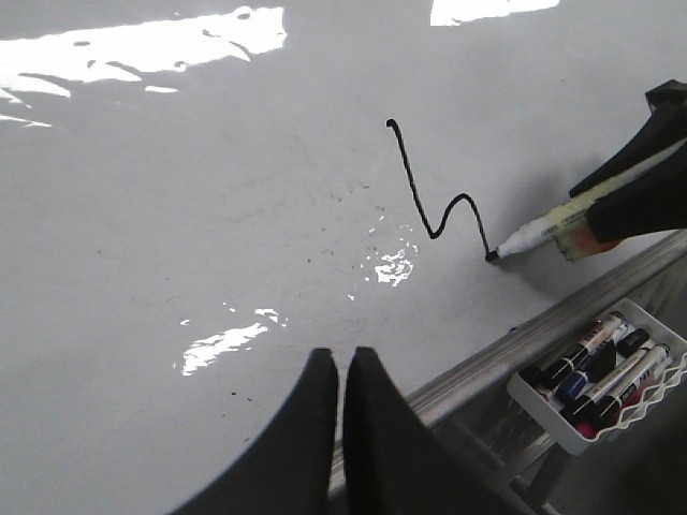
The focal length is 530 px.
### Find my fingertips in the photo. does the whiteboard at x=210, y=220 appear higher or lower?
higher

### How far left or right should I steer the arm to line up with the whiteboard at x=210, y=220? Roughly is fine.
6 centimetres to the left

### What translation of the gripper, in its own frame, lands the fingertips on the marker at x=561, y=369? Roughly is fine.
21 centimetres to the right / 22 centimetres down / 33 centimetres forward

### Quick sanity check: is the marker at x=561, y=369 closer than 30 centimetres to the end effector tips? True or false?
false

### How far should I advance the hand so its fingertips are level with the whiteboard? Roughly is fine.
about 13 centimetres

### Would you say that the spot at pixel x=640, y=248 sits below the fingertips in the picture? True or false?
false

